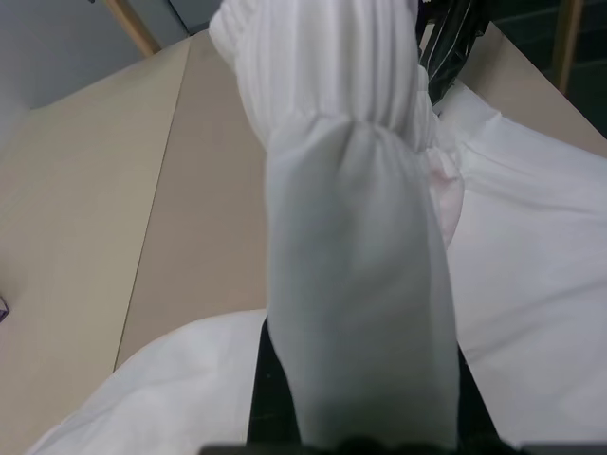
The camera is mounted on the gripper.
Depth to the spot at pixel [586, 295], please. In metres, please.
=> About 0.183 metres
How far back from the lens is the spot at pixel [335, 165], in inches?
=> About 2.9 inches
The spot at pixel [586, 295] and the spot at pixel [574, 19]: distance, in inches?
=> About 28.4 inches
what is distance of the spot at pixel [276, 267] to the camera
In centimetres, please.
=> About 7.4 centimetres
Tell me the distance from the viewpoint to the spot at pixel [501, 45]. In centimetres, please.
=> About 31.9 centimetres
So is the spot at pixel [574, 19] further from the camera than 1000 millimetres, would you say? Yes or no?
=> No
